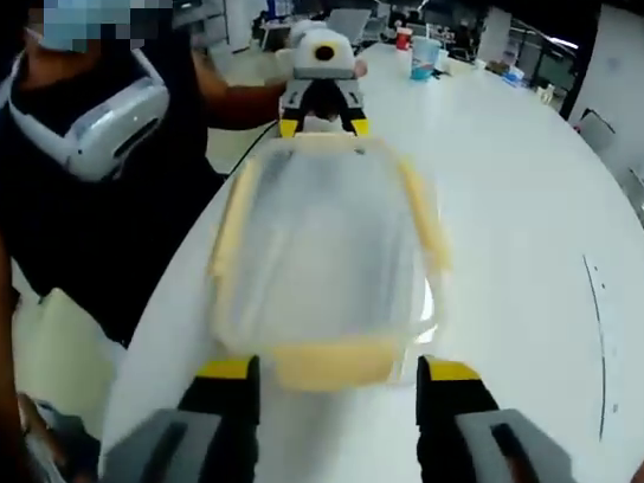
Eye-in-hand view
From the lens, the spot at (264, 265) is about two hundred forty-six millimetres away.
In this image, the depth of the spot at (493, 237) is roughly two hundred sixty millimetres.
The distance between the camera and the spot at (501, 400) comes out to one hundred forty-six millimetres.
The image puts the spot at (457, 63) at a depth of one thousand ninety-three millimetres.
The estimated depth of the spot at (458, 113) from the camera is four hundred ninety-eight millimetres.
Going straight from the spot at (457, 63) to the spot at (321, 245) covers one thousand six hundred thirty-eight millimetres.
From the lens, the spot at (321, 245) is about two hundred fifty-nine millimetres away.
